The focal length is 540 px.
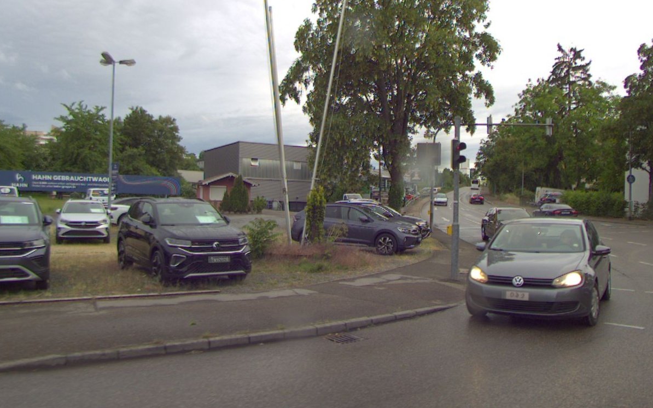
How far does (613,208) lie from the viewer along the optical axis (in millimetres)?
40652

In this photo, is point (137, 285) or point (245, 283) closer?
point (137, 285)

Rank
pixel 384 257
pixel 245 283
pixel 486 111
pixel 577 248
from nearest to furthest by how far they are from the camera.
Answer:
pixel 577 248, pixel 245 283, pixel 384 257, pixel 486 111

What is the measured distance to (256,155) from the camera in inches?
2666

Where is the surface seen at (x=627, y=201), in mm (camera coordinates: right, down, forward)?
(24718, -210, 45141)

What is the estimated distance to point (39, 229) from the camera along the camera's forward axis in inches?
362

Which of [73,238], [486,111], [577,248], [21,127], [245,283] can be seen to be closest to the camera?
[577,248]

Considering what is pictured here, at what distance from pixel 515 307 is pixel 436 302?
1425mm

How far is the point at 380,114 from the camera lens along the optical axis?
27.5 m

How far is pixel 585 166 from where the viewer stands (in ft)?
212

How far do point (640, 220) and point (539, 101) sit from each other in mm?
35020

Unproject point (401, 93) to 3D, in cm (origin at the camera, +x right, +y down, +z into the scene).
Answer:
(391, -556, 2840)

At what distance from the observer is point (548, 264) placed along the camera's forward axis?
7705 mm

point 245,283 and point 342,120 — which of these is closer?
point 245,283

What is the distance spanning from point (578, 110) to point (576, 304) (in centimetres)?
6026

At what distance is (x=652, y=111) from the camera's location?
35443 millimetres

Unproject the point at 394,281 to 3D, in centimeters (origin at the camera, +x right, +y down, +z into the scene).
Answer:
(129, 144, 1045)

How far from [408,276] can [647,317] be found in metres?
4.54

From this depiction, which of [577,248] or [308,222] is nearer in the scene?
[577,248]

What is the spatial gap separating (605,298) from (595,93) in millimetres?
63734

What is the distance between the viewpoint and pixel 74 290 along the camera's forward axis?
8.46 meters

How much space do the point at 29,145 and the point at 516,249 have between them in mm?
75767

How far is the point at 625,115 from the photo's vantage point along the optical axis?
36430 millimetres
